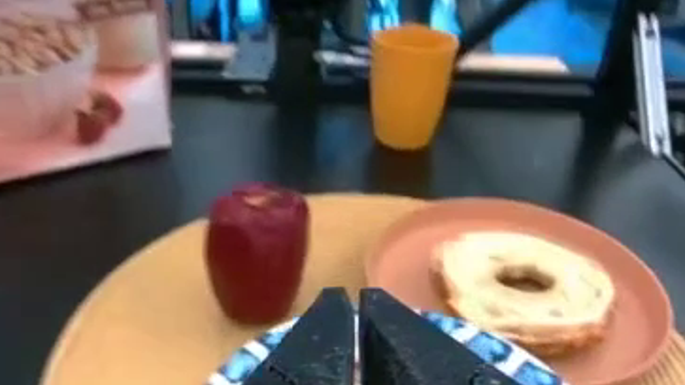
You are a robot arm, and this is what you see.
Physically, the dark red apple at x=257, y=242 is about eighty-four millimetres in length.
The dark red apple at x=257, y=242 measures fifty-seven millimetres across.
Going straight from the bagel at x=525, y=287 to the dark red apple at x=257, y=242 covers one hundred eighty-six millimetres.
The camera's distance to the dark red apple at x=257, y=242 comes out to three hundred thirty-seven millimetres.
